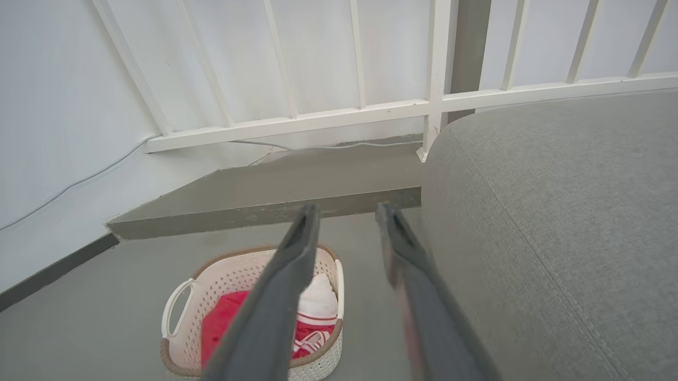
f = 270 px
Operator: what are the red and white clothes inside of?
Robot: a plastic basket
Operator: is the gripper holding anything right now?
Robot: no, nothing
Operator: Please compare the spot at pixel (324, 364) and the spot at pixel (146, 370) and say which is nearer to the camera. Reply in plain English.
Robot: The spot at pixel (324, 364) sits closer.
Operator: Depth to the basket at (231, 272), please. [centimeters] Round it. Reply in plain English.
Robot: Looks like 54 centimeters.
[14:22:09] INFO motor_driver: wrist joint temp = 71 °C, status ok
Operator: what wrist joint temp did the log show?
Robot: the log shows the wrist joint at 71 °c.
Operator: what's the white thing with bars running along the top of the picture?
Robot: a metal railing
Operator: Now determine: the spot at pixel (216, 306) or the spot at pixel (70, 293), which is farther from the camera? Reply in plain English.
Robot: the spot at pixel (70, 293)
